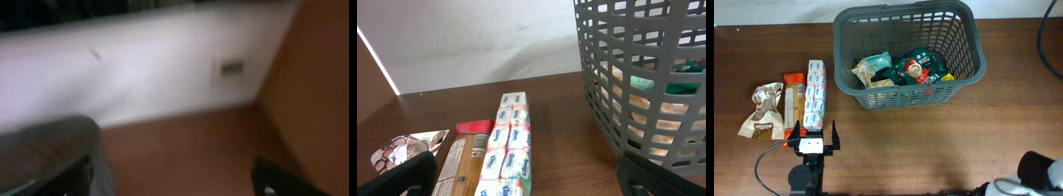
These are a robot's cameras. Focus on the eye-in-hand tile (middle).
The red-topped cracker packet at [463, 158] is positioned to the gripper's left.
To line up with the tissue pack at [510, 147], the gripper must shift left.
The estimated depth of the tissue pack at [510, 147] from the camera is 26.4cm.
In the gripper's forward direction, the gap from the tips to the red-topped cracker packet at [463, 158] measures 15.2cm.
